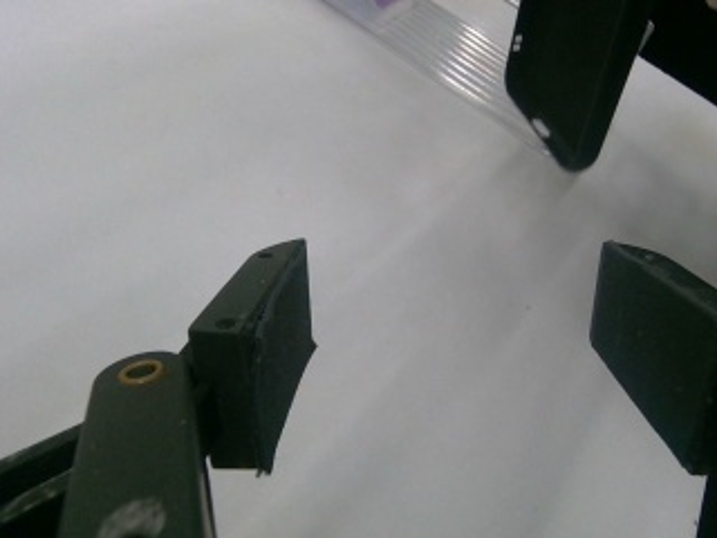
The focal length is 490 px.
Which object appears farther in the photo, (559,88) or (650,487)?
(650,487)

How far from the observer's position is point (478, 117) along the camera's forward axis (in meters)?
0.329

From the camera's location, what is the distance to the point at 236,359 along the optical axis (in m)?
0.073

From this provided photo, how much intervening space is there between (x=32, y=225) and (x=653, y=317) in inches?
8.92

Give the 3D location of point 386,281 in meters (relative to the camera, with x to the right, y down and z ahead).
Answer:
(0.014, 0.006, 0.236)

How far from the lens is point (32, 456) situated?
0.216 feet

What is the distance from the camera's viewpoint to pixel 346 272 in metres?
0.233

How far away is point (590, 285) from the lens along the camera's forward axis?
268 mm

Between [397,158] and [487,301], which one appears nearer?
[487,301]

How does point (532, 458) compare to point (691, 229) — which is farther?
point (691, 229)

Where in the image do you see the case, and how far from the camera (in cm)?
(572,68), 17.2 cm

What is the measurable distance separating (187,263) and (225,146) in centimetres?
7.5

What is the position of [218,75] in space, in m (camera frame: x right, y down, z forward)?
(-0.080, -0.112, 0.288)

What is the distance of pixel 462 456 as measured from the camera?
197 mm

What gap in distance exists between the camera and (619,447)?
0.707 ft

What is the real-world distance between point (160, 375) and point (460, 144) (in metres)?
0.271

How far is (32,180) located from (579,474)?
0.883 feet

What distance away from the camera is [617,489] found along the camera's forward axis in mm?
204
